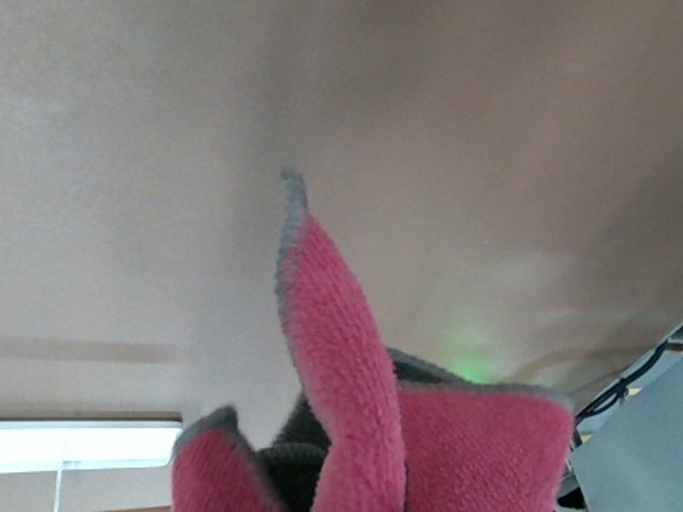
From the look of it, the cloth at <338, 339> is thirteen centimetres from the camera.
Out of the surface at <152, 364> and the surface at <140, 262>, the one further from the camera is the surface at <152, 364>.
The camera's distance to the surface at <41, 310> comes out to fifty-three centimetres.
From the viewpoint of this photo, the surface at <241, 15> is thirty-seven centimetres away.
